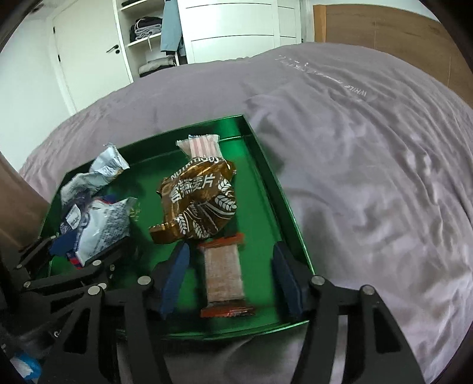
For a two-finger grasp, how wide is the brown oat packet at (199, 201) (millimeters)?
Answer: 54 millimeters
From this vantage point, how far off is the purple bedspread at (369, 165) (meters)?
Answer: 0.165 meters
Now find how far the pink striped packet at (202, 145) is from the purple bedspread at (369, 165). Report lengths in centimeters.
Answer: 19.0 centimeters
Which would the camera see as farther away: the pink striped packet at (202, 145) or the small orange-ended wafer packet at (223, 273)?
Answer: the pink striped packet
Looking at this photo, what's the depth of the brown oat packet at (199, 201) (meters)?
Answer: 0.121 meters
